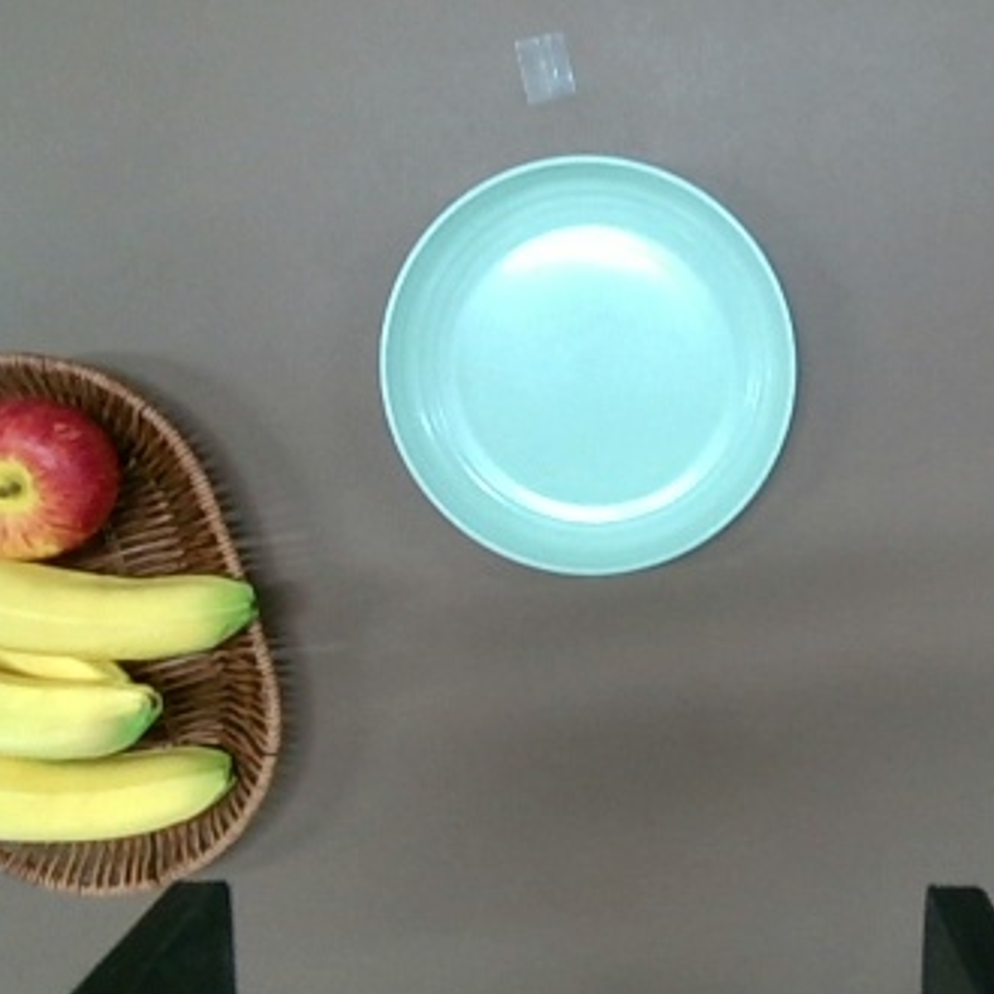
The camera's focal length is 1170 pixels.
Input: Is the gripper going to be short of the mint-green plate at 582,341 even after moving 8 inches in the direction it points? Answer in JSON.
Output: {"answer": true}
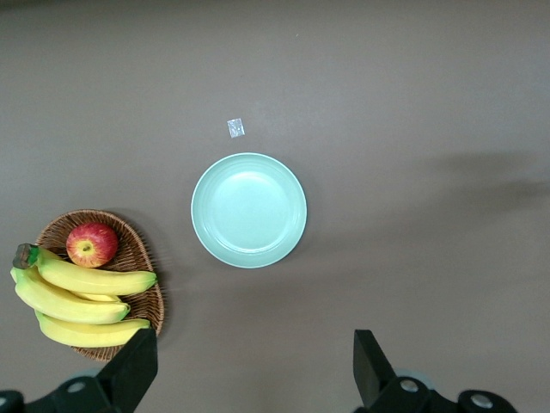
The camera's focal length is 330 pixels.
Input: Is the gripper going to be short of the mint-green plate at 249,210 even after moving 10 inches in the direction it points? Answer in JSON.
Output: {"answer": true}
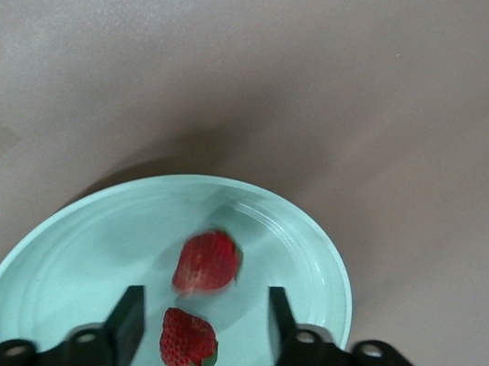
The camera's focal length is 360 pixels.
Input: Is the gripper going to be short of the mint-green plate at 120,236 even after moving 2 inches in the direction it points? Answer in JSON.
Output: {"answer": false}
